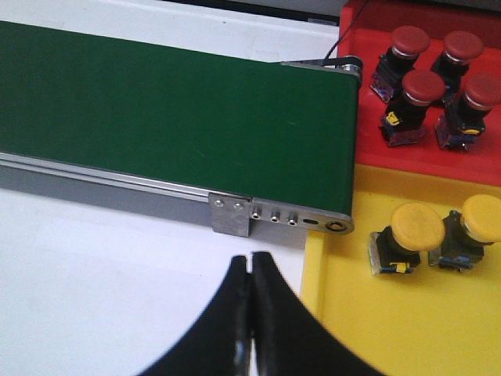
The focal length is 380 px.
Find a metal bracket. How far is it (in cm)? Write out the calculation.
Pixel: (230, 211)
Opposite edges: (211, 212), (249, 217)
Size in the image = √((249 - 211)² + (217 - 212)²) = 38 px
True size ≈ 3.2 cm
Distance = focal length × true size / size in the image = 380 × 3.2 / 38 = 32.0 cm
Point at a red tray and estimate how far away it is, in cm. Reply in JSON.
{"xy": [477, 164], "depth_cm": 39.8}
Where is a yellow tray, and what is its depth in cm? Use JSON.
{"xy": [428, 321], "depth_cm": 31.6}
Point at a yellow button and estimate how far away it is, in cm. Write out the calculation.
Pixel: (418, 229)
Opposite edges: (391, 227), (444, 227)
Size in the image = 444 - 391 = 53 px
True size ≈ 3.6 cm
Distance = focal length × true size / size in the image = 380 × 3.6 / 53 = 25.8 cm
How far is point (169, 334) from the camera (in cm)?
30.9
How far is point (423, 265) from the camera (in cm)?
34.2
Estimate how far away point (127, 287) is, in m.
0.328
